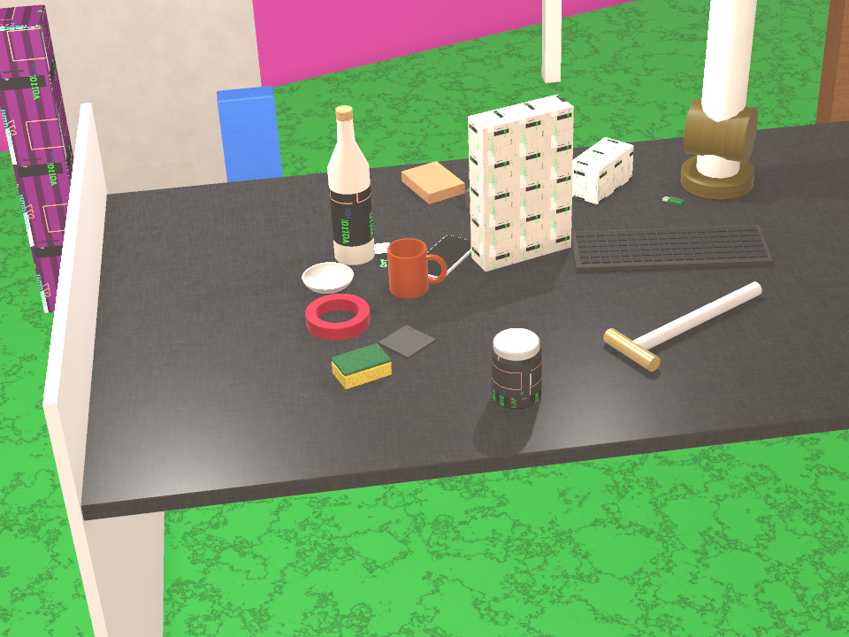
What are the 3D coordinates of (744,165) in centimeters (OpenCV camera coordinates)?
(63.8, -30.6, 295.8)

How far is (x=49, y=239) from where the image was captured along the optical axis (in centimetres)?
414.0

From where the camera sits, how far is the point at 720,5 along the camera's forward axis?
9.034 feet

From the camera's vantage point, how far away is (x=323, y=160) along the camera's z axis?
5.001 m

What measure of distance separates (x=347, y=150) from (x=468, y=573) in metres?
1.113

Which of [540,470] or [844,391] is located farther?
[540,470]

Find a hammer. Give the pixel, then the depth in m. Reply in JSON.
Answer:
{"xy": [676, 327], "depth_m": 2.512}

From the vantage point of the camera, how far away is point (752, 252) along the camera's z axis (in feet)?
8.903

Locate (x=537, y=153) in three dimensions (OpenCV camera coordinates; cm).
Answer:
(20.1, -29.4, 264.2)

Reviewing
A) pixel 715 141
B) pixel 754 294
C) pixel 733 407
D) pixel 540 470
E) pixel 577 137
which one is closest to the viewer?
pixel 733 407

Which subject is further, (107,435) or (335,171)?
(335,171)

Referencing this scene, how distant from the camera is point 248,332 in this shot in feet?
8.497

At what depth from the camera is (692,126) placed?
113.05 inches

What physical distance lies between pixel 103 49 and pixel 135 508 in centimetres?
220.1

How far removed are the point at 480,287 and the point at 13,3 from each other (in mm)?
1973

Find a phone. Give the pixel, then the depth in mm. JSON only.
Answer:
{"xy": [448, 254], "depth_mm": 2767}

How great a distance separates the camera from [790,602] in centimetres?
319.4

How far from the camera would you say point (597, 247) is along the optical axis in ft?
9.024

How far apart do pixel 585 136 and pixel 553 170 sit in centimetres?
244.4
